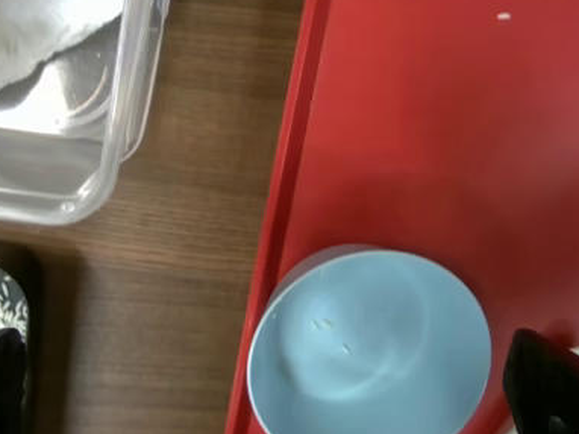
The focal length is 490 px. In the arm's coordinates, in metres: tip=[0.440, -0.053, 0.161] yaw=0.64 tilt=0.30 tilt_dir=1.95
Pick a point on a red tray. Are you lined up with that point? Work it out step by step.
Red tray: at (517, 135)
Spot straight below the gripper: (243, 190)
Offset right in the image ≈ 0.149 m
Offset up in the image ≈ 0.031 m
Image right, in the arm's axes = (cos(yaw), sin(yaw)) = (cos(0.64), sin(0.64)) = (0.802, 0.597)
Image up, in the arm's axes = (-sin(yaw), cos(yaw)) = (-0.597, 0.802)
Move = offset right × image right + offset up × image up = 0.149 × (0.802, 0.597) + 0.031 × (-0.597, 0.802) = (0.101, 0.114) m
Target = tip + move = (0.440, -0.053) + (0.101, 0.114) = (0.541, 0.061) m
Distance to move = √(0.101² + 0.114²) = 0.152 m
Lined up (within 0.02 m)? 0.152 ≥ 0.02, so no
